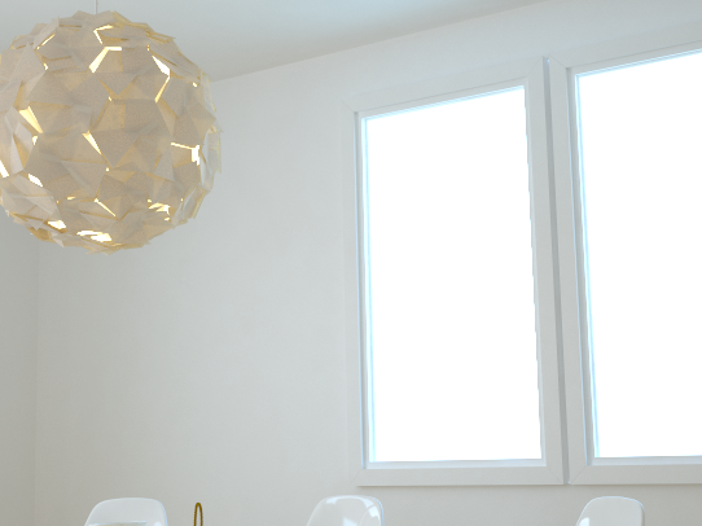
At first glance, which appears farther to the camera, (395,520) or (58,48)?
(395,520)

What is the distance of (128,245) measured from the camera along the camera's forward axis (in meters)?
3.08

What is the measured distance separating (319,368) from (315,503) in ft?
1.79

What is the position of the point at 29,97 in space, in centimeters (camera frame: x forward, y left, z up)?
(279, 76, 39)

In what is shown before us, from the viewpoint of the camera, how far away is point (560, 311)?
4.13 meters

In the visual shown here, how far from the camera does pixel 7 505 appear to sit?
550cm

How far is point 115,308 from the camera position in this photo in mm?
5457

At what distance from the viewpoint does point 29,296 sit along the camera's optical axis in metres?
5.73

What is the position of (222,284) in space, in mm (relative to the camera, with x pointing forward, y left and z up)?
(5093, 564, -94)

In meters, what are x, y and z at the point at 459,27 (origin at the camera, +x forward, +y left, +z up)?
(4.53, -0.43, 0.93)

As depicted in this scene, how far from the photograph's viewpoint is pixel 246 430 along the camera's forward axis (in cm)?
492

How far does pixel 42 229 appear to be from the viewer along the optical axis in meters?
3.01

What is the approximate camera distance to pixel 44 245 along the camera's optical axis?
228 inches

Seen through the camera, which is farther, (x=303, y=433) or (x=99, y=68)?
(x=303, y=433)

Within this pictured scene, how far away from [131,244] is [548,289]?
5.47 feet

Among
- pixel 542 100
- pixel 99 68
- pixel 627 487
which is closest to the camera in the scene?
pixel 99 68

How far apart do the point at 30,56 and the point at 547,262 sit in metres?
2.04

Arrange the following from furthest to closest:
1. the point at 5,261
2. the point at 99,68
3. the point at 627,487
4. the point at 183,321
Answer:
1. the point at 5,261
2. the point at 183,321
3. the point at 627,487
4. the point at 99,68

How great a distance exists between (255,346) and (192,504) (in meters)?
0.76

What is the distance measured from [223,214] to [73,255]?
0.96 meters

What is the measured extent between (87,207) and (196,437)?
239cm

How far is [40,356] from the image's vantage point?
225 inches

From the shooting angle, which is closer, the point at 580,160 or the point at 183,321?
the point at 580,160
